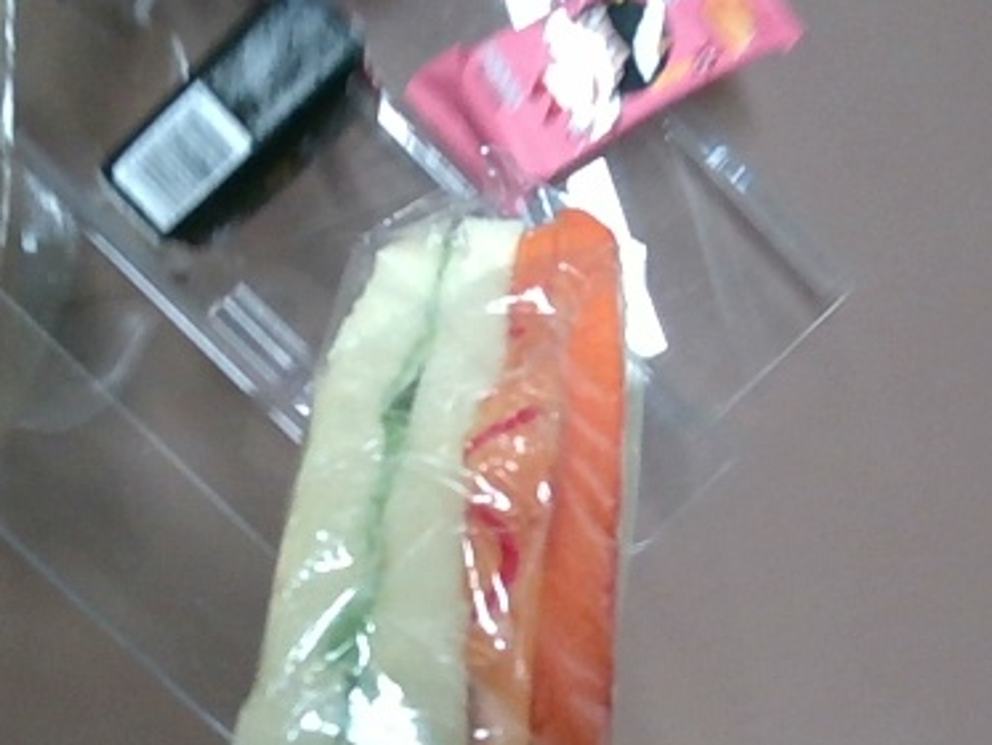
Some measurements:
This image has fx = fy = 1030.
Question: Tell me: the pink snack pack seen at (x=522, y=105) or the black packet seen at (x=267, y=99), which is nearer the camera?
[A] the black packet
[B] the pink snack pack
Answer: [A]

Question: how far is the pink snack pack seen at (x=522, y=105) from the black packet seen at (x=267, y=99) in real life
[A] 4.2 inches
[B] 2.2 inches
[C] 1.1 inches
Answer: [A]

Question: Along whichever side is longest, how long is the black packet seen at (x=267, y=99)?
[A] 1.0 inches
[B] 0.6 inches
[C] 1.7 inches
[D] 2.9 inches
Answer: [D]

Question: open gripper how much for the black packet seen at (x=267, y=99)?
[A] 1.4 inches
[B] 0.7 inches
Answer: [A]

